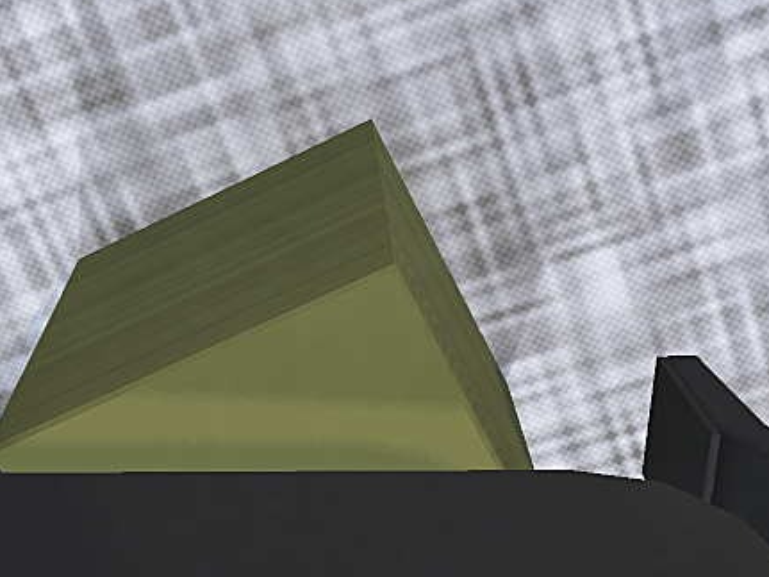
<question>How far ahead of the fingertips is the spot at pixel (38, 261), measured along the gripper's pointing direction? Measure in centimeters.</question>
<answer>about 4.3 centimetres</answer>
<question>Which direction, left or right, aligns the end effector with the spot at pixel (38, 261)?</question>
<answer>left</answer>
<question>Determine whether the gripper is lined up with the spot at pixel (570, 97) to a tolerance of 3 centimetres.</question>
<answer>no</answer>
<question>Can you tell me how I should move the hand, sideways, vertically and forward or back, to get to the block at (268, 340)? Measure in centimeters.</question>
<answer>0.1 centimetres to the left, 1.8 centimetres up, 1.3 centimetres back</answer>
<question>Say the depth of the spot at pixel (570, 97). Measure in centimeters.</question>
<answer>about 16.7 centimetres</answer>
